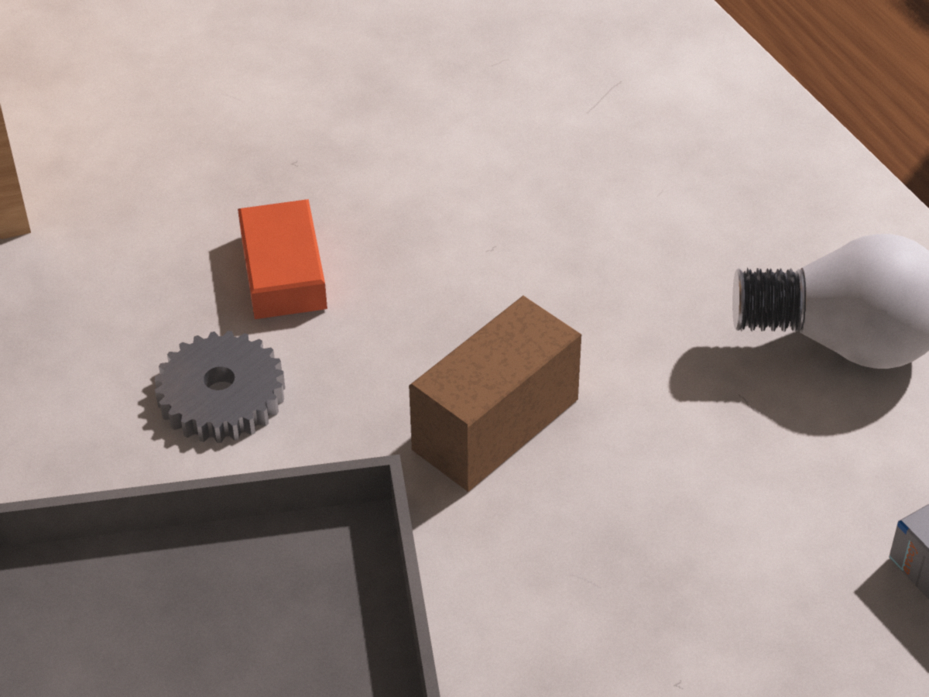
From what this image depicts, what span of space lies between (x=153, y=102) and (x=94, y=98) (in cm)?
2.8

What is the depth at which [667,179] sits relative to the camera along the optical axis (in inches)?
34.41

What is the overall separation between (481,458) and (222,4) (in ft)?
1.05

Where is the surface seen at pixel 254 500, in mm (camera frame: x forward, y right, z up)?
(741, -79, -57)

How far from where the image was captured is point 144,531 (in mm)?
743

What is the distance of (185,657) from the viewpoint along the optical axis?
706 mm

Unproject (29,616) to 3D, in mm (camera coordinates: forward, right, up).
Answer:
(718, -158, -97)

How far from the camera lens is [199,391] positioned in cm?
78.1

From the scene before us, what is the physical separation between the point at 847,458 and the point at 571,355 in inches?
4.51

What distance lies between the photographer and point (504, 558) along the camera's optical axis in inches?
29.03

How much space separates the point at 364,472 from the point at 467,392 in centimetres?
4.9

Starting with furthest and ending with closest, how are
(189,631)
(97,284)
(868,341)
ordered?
(97,284) → (868,341) → (189,631)

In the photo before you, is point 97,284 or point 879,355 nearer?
point 879,355

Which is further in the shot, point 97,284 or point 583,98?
point 583,98

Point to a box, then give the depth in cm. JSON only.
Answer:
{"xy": [495, 392], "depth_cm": 73.9}

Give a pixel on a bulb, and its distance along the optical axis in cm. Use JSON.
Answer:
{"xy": [847, 300], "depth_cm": 76.7}

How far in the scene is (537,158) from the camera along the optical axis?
88.4cm

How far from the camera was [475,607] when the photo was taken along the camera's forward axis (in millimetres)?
723

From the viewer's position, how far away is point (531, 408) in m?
0.76
